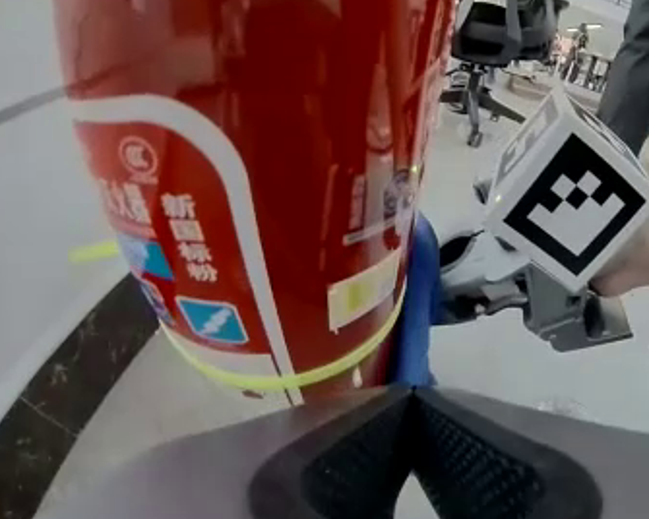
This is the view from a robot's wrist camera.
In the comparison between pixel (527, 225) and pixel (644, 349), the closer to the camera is pixel (527, 225).
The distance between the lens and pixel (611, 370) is 25.9 centimetres.
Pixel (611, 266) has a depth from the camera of 11.8 centimetres.
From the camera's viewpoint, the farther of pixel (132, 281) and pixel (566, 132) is pixel (132, 281).
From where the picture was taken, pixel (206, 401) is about 31.6 centimetres away.
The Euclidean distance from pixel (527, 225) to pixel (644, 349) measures 44.2 centimetres.
